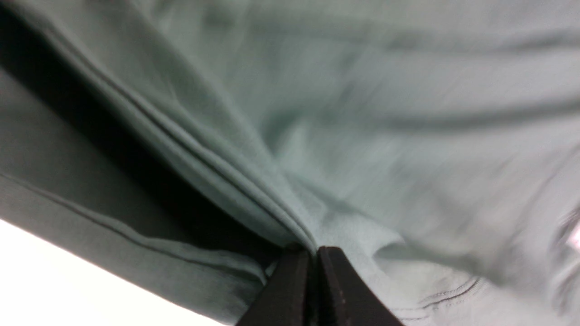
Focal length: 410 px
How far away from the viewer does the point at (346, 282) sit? 9.2 cm, roughly.
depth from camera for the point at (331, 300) About 8.7 cm.
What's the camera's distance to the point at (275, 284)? I'd say 9.2 cm.
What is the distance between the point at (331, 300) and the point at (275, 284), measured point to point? Roughly 1.3 cm in a straight line.
